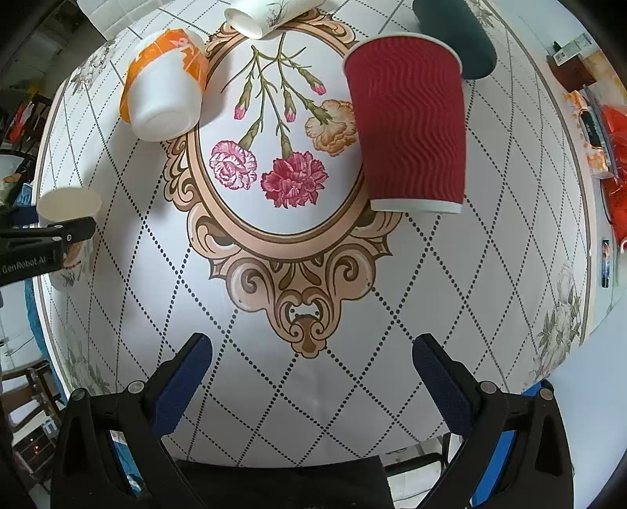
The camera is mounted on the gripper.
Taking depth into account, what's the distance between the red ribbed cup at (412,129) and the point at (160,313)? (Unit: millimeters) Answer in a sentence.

The vector from the red ribbed cup at (412,129) to the point at (160,313) has a length of 236 mm.

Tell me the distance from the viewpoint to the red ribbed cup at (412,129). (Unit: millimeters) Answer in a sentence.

The red ribbed cup at (412,129) appears at a camera distance of 108 mm.

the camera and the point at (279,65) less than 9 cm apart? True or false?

False

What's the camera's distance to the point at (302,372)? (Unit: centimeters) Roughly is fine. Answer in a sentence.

From the lens, the point at (302,372) is about 19 cm away.

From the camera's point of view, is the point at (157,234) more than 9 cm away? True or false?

True

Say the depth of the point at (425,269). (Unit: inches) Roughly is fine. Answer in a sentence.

The point at (425,269) sits 7 in from the camera.

